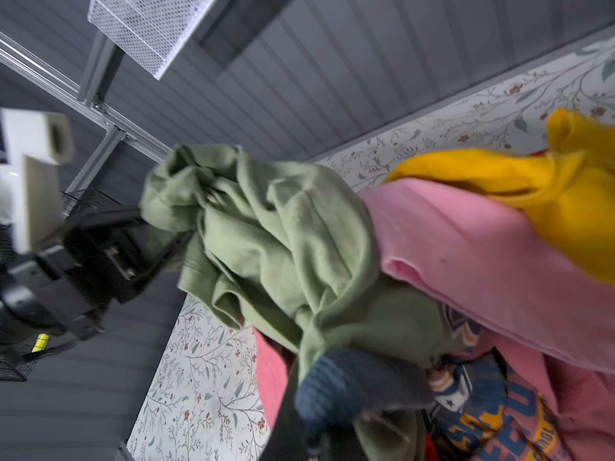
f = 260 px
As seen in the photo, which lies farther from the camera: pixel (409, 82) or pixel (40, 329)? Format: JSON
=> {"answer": "pixel (409, 82)"}
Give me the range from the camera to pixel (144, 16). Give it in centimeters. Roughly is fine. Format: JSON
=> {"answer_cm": 38}
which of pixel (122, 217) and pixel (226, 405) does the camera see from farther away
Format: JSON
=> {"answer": "pixel (226, 405)"}
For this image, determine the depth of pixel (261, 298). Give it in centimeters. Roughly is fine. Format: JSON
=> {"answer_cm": 19}
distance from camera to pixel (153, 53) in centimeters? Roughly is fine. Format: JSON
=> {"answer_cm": 41}
